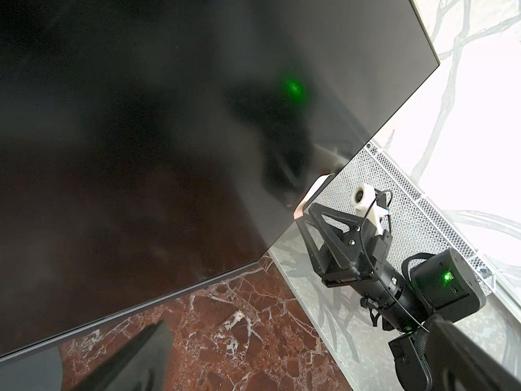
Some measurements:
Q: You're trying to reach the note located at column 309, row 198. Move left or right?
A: Right
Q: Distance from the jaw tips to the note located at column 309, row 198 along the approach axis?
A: 24 cm
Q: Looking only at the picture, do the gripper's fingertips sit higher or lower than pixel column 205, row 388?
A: Higher
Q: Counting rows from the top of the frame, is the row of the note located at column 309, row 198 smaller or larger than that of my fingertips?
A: Smaller
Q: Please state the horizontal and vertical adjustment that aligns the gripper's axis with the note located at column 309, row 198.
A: Right: 1 cm and down: 9 cm
